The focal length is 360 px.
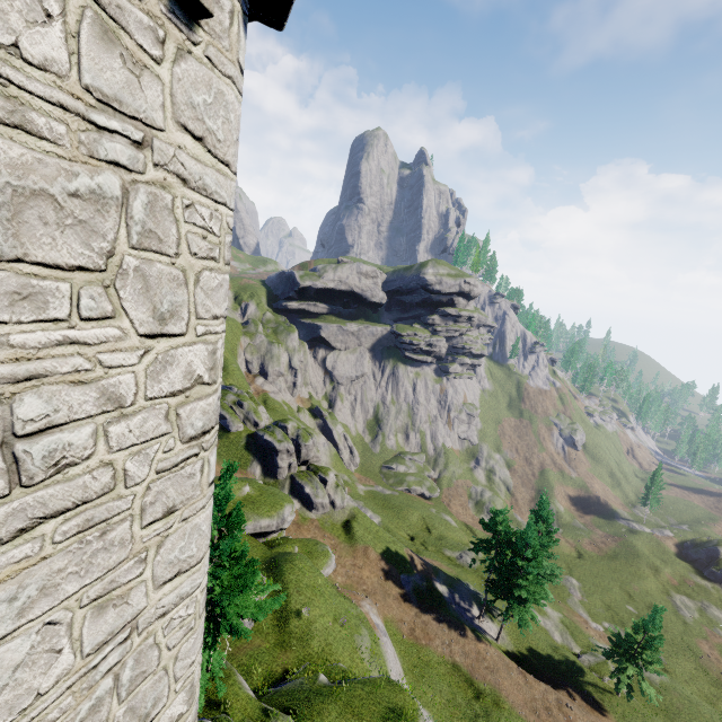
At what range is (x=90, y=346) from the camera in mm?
2967

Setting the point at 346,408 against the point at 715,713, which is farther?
the point at 346,408

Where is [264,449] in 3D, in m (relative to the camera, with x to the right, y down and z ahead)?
(-11.47, 10.53, 42.94)

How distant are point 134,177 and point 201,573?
4.86 metres

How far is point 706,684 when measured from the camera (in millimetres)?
41812

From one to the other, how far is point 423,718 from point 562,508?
72089 mm

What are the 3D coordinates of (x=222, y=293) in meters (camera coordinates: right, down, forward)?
(-1.65, -0.80, 4.31)

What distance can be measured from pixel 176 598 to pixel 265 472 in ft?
131

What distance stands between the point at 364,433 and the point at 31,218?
7439 cm

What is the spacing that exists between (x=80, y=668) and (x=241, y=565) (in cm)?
1144

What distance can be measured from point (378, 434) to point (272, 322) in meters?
31.8

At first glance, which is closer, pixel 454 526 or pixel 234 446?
pixel 234 446

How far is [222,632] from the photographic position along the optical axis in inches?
556

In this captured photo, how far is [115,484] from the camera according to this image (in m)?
3.43

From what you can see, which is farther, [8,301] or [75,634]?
[75,634]

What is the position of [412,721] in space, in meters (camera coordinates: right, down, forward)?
(2.15, 15.12, 15.14)

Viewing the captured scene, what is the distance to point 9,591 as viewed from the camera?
2.77 meters

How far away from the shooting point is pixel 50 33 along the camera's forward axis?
2.34 meters

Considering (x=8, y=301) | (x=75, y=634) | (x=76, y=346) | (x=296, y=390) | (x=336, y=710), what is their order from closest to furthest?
(x=8, y=301) < (x=76, y=346) < (x=75, y=634) < (x=336, y=710) < (x=296, y=390)

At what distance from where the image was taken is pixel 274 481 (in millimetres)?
41719

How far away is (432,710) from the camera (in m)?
26.6

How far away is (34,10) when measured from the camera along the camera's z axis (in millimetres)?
2246

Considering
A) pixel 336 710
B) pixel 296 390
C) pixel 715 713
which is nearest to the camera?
pixel 336 710
